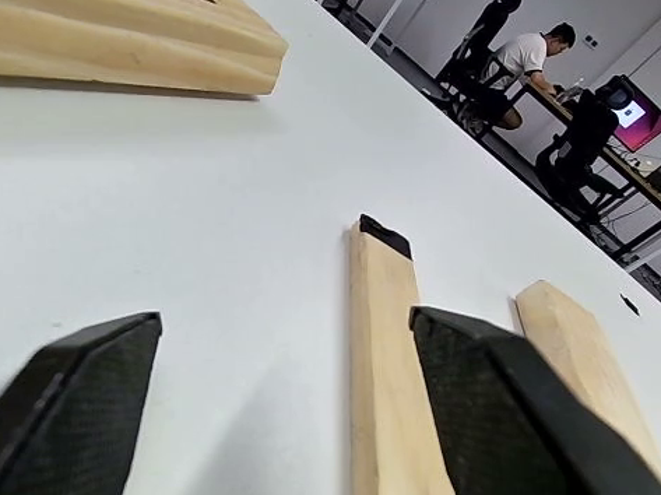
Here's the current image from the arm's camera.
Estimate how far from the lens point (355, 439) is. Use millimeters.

134 mm

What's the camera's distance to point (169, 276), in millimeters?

136 mm

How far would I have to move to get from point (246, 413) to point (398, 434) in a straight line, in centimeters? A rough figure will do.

5 cm

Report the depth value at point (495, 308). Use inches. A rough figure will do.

11 in

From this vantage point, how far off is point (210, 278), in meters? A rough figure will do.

0.15 m

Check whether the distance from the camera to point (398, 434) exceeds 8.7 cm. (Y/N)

Y

